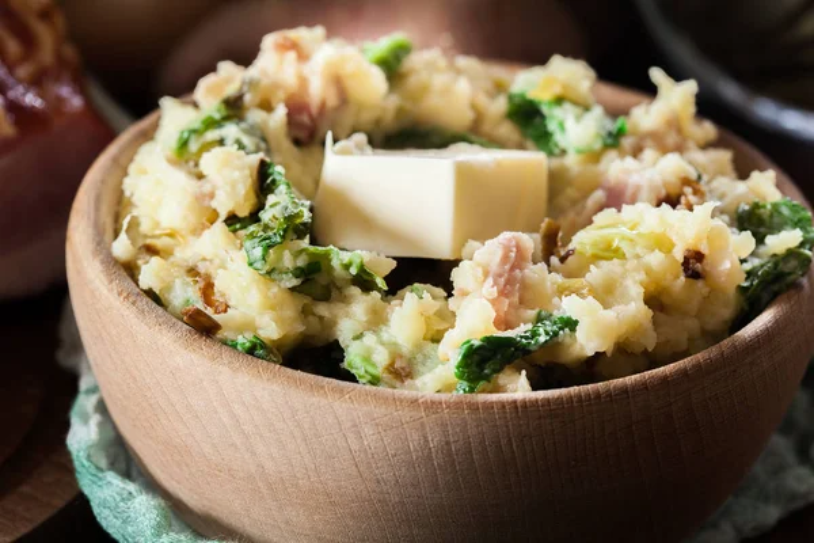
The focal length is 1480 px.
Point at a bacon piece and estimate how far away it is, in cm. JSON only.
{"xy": [505, 274], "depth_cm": 24.0}
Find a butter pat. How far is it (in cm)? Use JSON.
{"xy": [428, 197], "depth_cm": 25.7}
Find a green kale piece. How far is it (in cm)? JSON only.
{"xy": [301, 254], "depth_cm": 24.4}
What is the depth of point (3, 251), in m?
0.321
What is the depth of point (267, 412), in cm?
22.7
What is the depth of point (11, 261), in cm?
32.2
